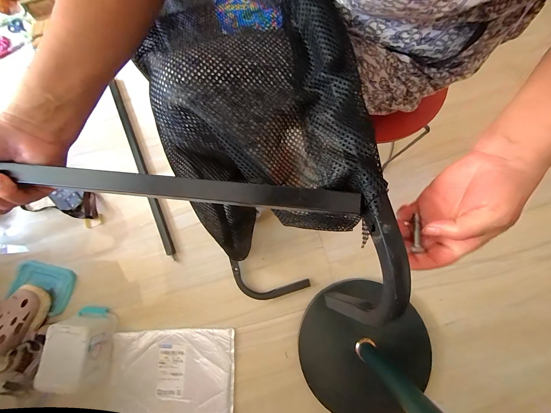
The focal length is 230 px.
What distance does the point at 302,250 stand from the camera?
0.703m

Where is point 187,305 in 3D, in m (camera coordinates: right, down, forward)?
(-0.257, 0.290, 0.677)

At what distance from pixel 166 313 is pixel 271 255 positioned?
1.133 feet

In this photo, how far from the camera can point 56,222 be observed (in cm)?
72.1

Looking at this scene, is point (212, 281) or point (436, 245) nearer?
point (436, 245)

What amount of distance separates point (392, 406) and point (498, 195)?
23.87 inches

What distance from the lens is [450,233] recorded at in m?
0.210

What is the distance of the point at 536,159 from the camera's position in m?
0.195

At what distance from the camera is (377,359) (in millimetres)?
582

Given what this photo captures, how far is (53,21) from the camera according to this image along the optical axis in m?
0.217

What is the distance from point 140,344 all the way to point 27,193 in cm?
57.1

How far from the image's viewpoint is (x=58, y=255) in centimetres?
68.9

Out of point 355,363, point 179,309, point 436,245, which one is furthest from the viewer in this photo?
point 179,309

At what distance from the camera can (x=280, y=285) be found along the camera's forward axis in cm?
66.9

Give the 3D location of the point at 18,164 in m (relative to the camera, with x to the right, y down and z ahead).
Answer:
(-0.267, -0.043, 0.240)

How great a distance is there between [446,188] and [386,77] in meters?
0.162

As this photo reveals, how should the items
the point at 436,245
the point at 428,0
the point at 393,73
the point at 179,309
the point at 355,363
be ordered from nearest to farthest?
the point at 428,0, the point at 436,245, the point at 393,73, the point at 355,363, the point at 179,309

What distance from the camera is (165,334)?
0.651 m

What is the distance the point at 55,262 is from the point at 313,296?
29.85 inches

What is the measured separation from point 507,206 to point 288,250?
21.75 inches

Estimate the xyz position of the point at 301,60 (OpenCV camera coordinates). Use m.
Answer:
(0.030, -0.172, 0.272)

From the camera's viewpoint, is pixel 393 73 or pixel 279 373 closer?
pixel 393 73

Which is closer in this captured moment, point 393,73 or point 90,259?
point 393,73
